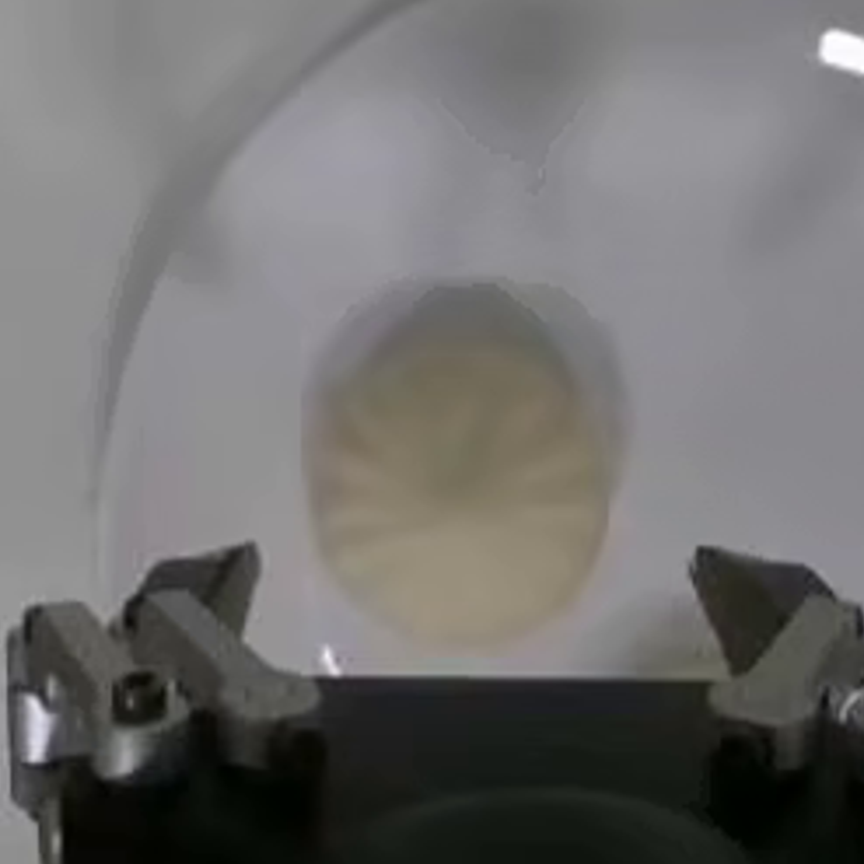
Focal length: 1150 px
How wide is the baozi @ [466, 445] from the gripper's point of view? 9.0 centimetres
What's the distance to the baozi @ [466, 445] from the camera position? 32.1 centimetres
